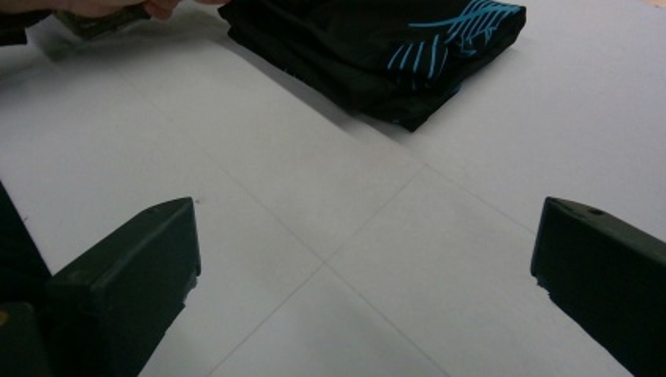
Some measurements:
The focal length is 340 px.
Query: I'd like the distance from the camera to point 374,16. (Unit: metres) Reply in plain English.
Result: Along the camera's viewing axis, point 374,16 is 0.288 meters out.
Query: Which one is farther, camera-wise: point 475,259 or the black garment near 377,47? Reply in plain English.
Result: Between point 475,259 and the black garment near 377,47, the one lying at greater depth is the black garment near 377,47.
Query: Between the black garment near 377,47 and point 391,201, how far is it? (Unit: metres) Reply in plain English.
Result: Straight-line distance, point 391,201 to the black garment near 377,47: 0.130 meters.
Query: How far is point 475,259 located from point 346,140? (Unit: metres) Reply in plain English.
Result: The Euclidean distance from point 475,259 to point 346,140 measures 0.112 meters.
Query: What distance is point 492,288 from the camera at? (Unit: metres) Reply in plain English.
Result: The distance between the lens and point 492,288 is 0.176 meters.
Query: Please report the distance between the lens and point 146,255. (Unit: metres) Reply in plain English.
Result: Point 146,255 sits 0.067 meters from the camera.
